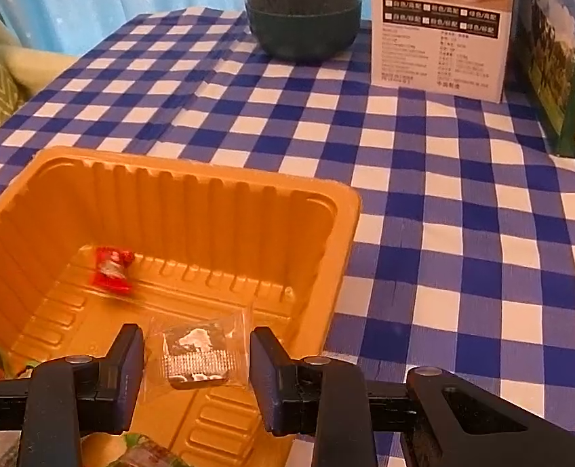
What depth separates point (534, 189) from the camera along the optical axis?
359 mm

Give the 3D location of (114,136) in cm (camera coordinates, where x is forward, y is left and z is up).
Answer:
(42.8, 15.3, 8.7)

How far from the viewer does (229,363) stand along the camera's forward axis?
5.17 inches

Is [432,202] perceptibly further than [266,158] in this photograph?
No

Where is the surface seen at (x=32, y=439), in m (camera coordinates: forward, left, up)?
(0.063, 0.036, -0.031)

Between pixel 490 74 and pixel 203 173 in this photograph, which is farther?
pixel 490 74

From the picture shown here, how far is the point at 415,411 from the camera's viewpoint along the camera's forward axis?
0.283 feet

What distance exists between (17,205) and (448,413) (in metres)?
0.285

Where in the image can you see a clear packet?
(198, 358)

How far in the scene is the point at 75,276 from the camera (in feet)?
1.030

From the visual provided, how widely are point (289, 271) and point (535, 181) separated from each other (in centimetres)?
21.4

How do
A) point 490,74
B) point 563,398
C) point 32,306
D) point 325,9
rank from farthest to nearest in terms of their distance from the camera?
1. point 325,9
2. point 490,74
3. point 32,306
4. point 563,398

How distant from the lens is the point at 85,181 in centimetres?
31.0

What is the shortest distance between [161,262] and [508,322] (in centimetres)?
22.2

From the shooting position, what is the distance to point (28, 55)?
1052 millimetres

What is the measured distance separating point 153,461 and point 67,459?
17.3 centimetres

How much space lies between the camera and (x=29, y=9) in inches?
42.98

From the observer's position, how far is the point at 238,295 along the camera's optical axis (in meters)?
0.303
